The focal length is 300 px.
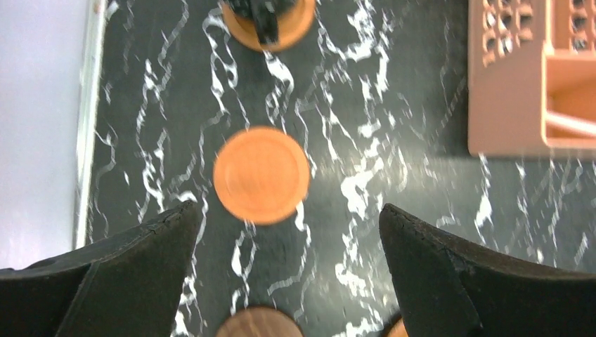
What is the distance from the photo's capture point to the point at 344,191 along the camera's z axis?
0.291 metres

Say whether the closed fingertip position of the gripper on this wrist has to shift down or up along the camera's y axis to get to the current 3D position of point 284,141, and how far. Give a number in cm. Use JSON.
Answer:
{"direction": "up", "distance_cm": 4.6}

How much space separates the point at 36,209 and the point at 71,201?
0.026 meters

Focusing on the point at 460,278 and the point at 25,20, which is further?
the point at 25,20

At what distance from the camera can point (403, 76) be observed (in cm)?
29.6

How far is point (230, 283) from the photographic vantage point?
288 mm

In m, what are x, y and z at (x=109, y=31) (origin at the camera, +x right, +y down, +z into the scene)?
(-0.181, -0.138, 0.297)

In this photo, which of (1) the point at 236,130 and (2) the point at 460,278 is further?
(1) the point at 236,130

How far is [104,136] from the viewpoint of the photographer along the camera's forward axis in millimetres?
293

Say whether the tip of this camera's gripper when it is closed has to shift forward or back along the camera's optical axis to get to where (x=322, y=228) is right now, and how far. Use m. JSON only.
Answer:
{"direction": "forward", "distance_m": 0.141}

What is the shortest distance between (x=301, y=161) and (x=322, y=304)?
0.449 feet

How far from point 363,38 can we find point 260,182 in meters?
0.173

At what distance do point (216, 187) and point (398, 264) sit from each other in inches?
7.85

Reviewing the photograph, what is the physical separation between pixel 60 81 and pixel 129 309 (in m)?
0.301

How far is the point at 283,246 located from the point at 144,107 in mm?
190

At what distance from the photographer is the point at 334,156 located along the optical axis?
29.3cm

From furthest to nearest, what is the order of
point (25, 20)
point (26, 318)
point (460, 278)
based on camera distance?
1. point (25, 20)
2. point (460, 278)
3. point (26, 318)

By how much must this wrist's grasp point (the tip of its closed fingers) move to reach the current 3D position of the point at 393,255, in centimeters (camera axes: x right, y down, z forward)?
(4.5, 1.8, -2.1)

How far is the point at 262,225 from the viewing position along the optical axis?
290 millimetres

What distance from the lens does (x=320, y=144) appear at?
0.293 metres

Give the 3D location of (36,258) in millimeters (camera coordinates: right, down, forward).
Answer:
(-235, 80, 276)

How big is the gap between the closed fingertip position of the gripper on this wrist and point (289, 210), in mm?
136

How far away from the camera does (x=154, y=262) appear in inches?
4.03

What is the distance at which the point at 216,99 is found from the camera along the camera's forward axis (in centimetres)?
29.5

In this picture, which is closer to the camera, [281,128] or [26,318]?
[26,318]

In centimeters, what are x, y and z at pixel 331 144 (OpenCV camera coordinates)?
(3.7, -2.6, 29.3)

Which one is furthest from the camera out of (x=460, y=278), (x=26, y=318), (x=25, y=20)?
(x=25, y=20)
